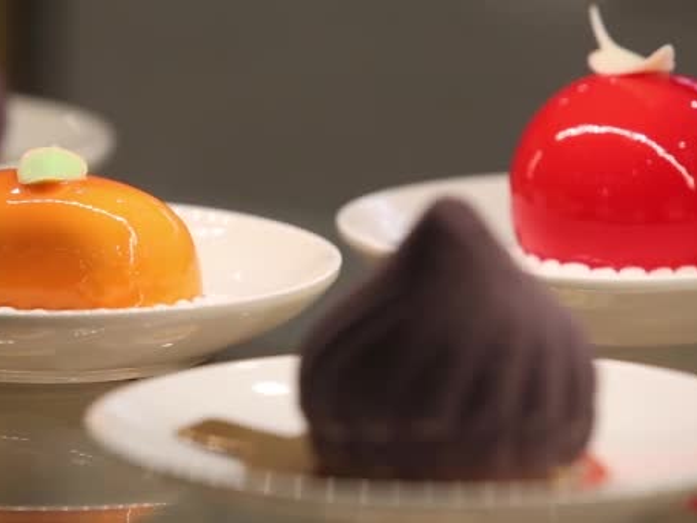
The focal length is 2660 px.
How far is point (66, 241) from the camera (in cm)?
70.4
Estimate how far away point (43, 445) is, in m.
0.664
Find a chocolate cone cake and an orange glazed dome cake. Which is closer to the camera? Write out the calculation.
Chocolate cone cake: at (447, 365), depth ≈ 56.3 cm
Orange glazed dome cake: at (49, 243), depth ≈ 70.2 cm
Comparison: 56.3 < 70.2
Answer: chocolate cone cake
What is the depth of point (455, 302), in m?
0.565
